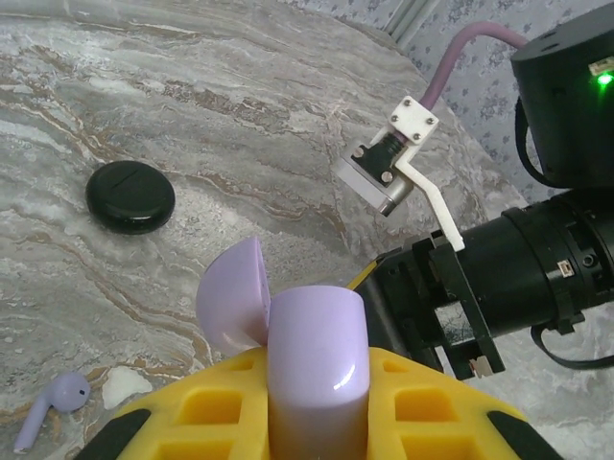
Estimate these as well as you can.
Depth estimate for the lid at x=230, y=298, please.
3.1 inches.
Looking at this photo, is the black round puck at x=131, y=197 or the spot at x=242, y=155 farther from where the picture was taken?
The spot at x=242, y=155.
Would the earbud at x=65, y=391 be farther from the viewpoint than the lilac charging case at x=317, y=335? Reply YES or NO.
YES.
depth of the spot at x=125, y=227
8.4 inches.
